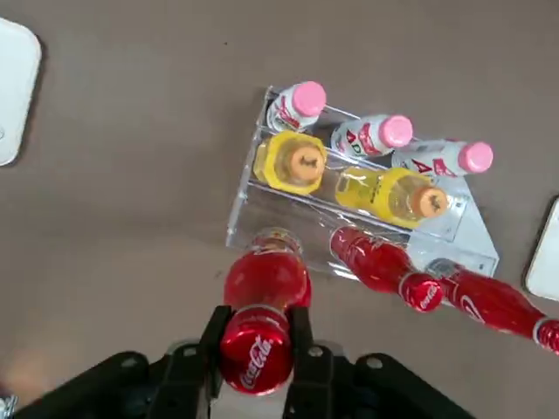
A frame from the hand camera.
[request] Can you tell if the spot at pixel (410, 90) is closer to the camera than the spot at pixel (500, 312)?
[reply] no
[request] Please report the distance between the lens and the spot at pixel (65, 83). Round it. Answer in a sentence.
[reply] Looking through the camera, the spot at pixel (65, 83) is about 0.54 m away.
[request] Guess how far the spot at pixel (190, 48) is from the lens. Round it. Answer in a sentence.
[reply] The range from the camera to the spot at pixel (190, 48) is 0.55 m.
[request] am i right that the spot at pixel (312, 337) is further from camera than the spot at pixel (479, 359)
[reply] no
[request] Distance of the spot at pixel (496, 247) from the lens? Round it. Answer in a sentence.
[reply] The camera depth at the spot at pixel (496, 247) is 0.68 m.
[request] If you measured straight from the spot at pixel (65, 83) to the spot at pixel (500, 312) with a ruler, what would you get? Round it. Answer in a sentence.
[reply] The distance separating the spot at pixel (65, 83) and the spot at pixel (500, 312) is roughly 0.67 m.
